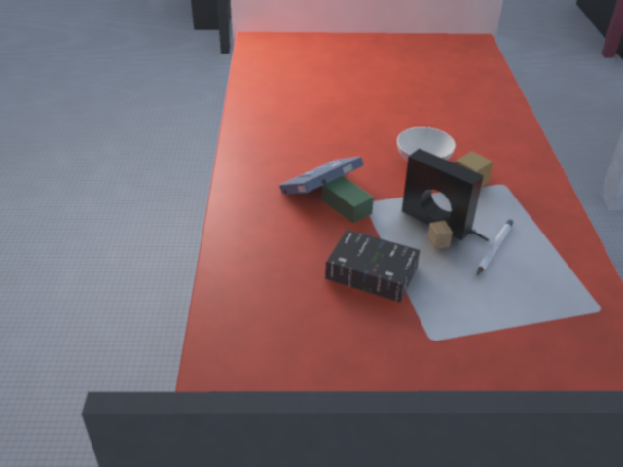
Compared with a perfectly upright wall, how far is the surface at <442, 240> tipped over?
0 degrees
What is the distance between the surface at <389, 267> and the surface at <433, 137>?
36.3cm
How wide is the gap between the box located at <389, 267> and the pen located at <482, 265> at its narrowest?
8.3cm
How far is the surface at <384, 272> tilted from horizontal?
1 degree
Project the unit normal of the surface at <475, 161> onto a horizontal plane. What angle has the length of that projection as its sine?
0 degrees
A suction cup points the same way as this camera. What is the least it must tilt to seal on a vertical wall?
40 degrees
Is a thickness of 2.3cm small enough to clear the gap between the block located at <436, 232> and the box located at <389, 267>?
yes
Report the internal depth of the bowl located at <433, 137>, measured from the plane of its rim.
3.7cm
